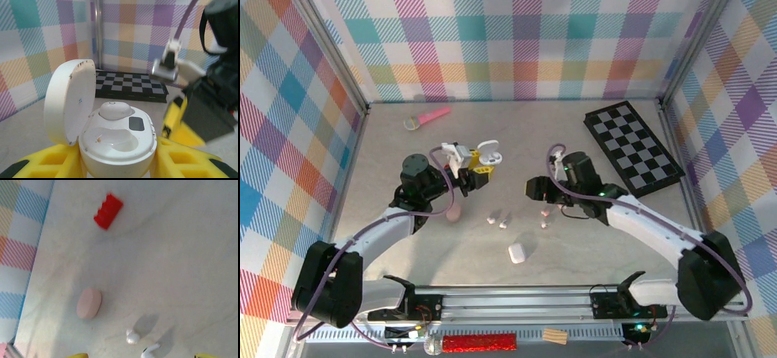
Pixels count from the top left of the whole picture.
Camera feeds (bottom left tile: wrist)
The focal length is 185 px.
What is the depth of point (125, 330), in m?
0.299
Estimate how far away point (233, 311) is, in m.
0.203
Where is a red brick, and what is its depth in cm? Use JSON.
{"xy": [108, 211], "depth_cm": 35.3}
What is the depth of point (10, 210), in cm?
57.9
